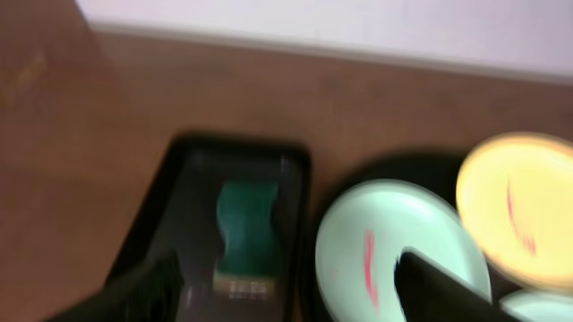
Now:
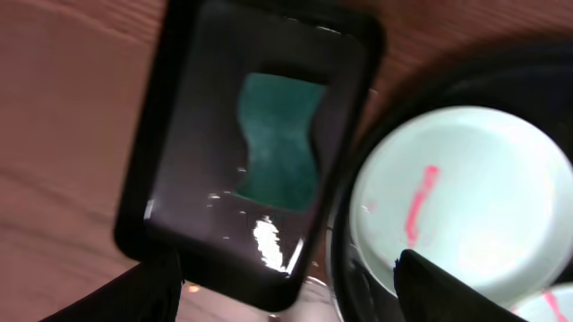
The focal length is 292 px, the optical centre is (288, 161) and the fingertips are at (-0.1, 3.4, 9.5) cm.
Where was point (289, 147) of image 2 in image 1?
[258, 227]
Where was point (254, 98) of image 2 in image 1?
[228, 200]
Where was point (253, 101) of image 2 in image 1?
[228, 202]
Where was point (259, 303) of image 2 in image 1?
out of view
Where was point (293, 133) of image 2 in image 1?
[259, 219]
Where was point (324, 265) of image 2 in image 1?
out of view
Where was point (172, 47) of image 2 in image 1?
[166, 177]
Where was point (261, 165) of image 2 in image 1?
[236, 246]
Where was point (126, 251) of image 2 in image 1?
out of view
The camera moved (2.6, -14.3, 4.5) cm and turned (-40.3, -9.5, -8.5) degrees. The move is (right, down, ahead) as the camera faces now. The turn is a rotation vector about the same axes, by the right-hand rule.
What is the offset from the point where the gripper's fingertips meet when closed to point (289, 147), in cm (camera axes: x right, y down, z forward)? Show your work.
Same point in image 1: (258, 227)
Lens distortion: small
Without the rotation = (258, 227) rotated by (40.3, 9.5, 8.5) degrees = (315, 7)
Parallax in y = 7 − 147 = -140 px
Pixels from centre = 7 − 161 = -154 px
Depth = (focal length × move down − pixels from centre × move ahead) ÷ parallax = (292 × (-14.3) − (-154) × 4.5) ÷ (-140) = (-4175.6 − (-693)) ÷ (-140) = -3482.6 ÷ (-140) = 24.9 cm
Right of the camera = (x − centre x) × depth ÷ focal length = (289 − 288) × 24.9 ÷ 292 = 0.1 cm
Down from the camera = (y − centre y) × depth ÷ focal length = (147 − 161) × 24.9 ÷ 292 = -1.2 cm
Offset = (right, down, depth) − fingertips = (0.1, -1.2, 24.9) − (-0.1, 3.4, 9.5) = (0.2, -4.6, 15.4) cm
Between the fingers? no
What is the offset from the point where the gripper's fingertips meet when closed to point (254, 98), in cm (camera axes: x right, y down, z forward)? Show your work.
Same point in image 1: (228, 200)
Lens distortion: small
Without the rotation = (228, 200) rotated by (40.3, 9.5, 8.5) degrees = (285, -32)
Parallax in y = -32 − 98 = -130 px
Pixels from centre = -32 − 161 = -193 px
Depth = (focal length × move down − pixels from centre × move ahead) ÷ parallax = (292 × (-14.3) − (-193) × 4.5) ÷ (-130) = (-4175.6 − (-868.5)) ÷ (-130) = -3307.1 ÷ (-130) = 25.4 cm
Right of the camera = (x − centre x) × depth ÷ focal length = (254 − 288) × 25.4 ÷ 292 = -3.0 cm
Down from the camera = (y − centre y) × depth ÷ focal length = (98 − 161) × 25.4 ÷ 292 = -5.5 cm
Offset = (right, down, depth) − fingertips = (-3.0, -5.5, 25.4) − (-0.1, 3.4, 9.5) = (-2.9, -8.9, 15.9) cm
Between the fingers? no
